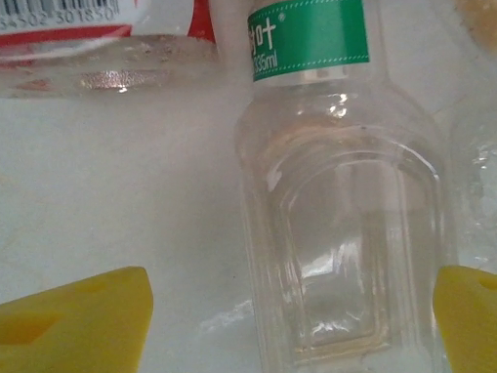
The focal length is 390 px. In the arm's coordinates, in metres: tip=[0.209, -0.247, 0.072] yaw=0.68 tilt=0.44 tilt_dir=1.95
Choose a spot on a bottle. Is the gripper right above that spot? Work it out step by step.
Bottle: at (348, 226)
Going straight down, the gripper lands at: (276, 236)
Error right in the image ≈ 0.026 m
Error up in the image ≈ 0.003 m
Image right, in the arm's axes = (cos(yaw), sin(yaw)) = (cos(0.68), sin(0.68)) = (0.778, 0.629)
Image up, in the arm's axes = (-sin(yaw), cos(yaw)) = (-0.629, 0.778)
Move = error right * image right + error up * image up = 0.026 * (0.778, 0.629) + 0.003 * (-0.629, 0.778) = (0.018, 0.019) m
Goal = tip + move = (0.209, -0.247) + (0.018, 0.019) = (0.227, -0.228) m
Length of the move = sqrt(0.018^2 + 0.019^2) = 0.026 m
Lined up (within 0.02 m)? 0.026 >= 0.02, so no
